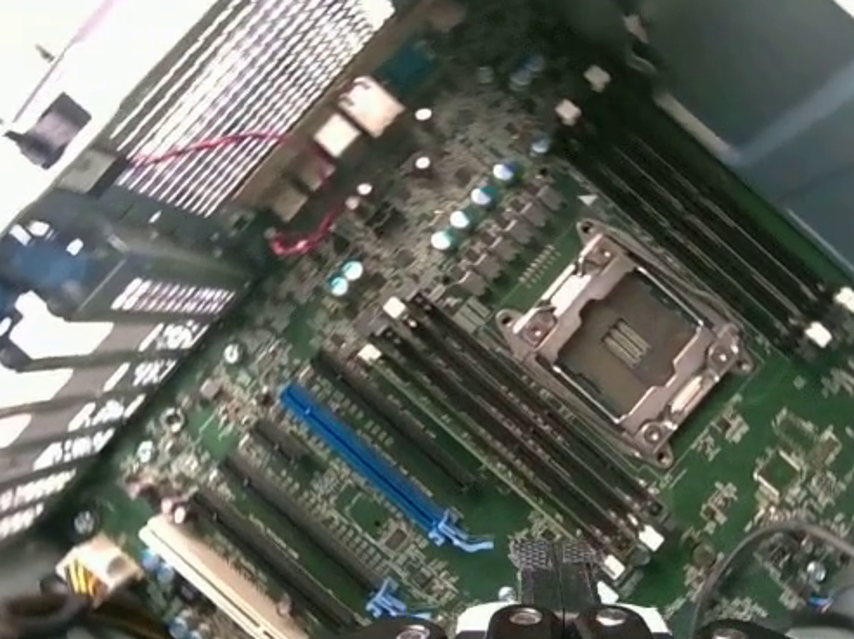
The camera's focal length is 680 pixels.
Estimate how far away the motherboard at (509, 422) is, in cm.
30.5
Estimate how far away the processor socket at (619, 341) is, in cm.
30.6
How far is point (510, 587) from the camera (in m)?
0.305
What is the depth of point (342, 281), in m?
0.303
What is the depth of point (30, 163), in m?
0.160
